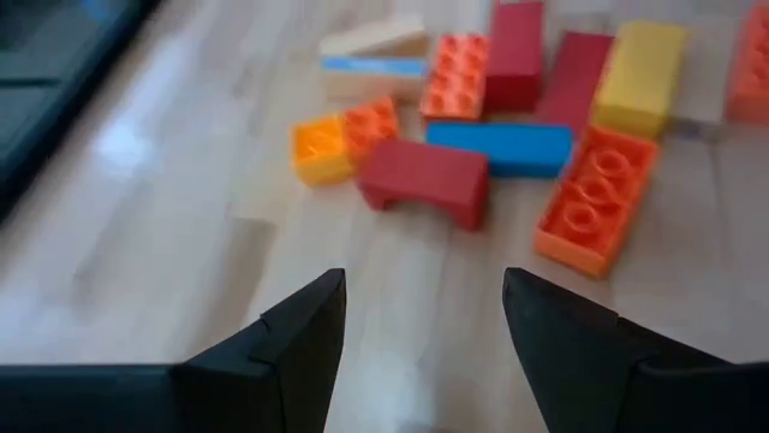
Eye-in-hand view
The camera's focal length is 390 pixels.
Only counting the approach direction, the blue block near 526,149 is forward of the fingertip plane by 10.2 cm.
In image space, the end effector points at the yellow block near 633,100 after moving up.
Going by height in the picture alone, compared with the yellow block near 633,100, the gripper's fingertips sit lower.
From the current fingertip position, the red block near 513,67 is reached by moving 5.7 cm right, 6.1 cm up and 12.6 cm forward.
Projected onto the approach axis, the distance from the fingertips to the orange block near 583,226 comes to 6.3 cm.
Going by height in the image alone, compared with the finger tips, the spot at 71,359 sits lower.
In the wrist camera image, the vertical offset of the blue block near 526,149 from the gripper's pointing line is 2.1 cm up.
